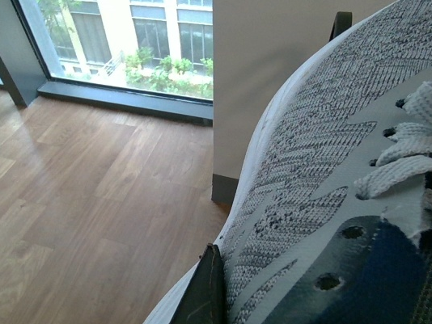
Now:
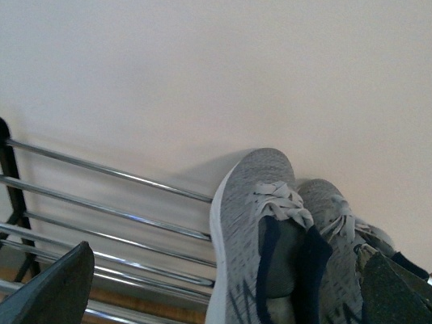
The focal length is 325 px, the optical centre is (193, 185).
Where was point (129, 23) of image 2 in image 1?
out of view
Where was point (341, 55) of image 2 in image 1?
out of view
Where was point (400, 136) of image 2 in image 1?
out of view
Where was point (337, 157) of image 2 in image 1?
out of view
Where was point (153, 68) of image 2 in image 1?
out of view
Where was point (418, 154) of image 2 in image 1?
out of view
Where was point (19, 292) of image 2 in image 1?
on the gripper
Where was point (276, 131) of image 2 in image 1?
out of view
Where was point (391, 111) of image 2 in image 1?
out of view
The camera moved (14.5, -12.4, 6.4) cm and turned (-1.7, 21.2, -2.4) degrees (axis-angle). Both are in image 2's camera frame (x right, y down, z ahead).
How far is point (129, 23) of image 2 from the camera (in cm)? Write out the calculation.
Same point in image 1: out of view, so can't triangulate
Depth by eye: about 30.9 cm
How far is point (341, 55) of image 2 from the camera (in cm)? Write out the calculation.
Same point in image 1: out of view, so can't triangulate
Depth by eye: about 31.4 cm
